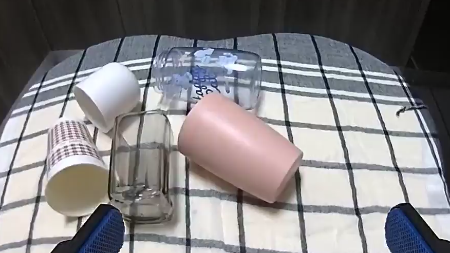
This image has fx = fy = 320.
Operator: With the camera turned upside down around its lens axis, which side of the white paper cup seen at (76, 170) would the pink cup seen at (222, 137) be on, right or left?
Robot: left
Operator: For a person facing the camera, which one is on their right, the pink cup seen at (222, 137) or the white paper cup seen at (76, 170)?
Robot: the white paper cup
